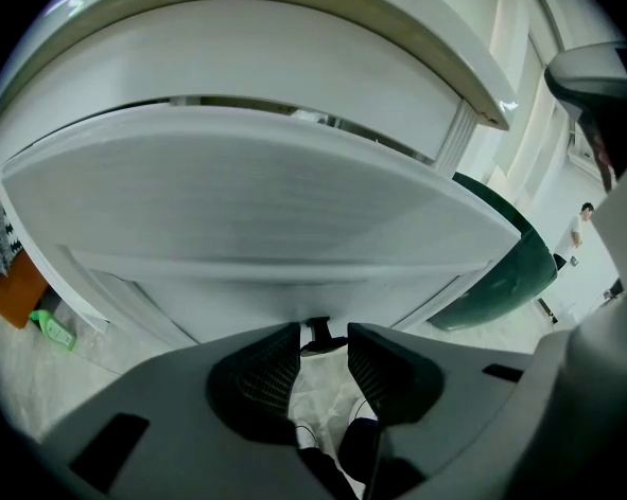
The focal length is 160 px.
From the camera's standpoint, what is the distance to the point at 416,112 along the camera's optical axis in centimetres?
10.4

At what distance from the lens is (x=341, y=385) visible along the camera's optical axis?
1.287ft

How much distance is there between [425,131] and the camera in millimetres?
118

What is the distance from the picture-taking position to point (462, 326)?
54.1cm

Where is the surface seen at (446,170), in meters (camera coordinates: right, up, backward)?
(0.163, 0.099, -0.148)

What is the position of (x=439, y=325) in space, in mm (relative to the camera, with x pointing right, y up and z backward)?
(605, -373, -603)

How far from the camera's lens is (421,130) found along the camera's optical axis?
0.386 feet

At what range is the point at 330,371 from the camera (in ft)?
1.354

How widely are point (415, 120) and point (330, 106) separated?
8.4 cm

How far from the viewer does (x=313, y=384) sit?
0.382m

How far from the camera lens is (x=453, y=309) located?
530 millimetres

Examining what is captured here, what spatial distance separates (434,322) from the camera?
61.5cm

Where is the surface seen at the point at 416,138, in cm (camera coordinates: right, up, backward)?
(10.4, 11.5, -12.4)
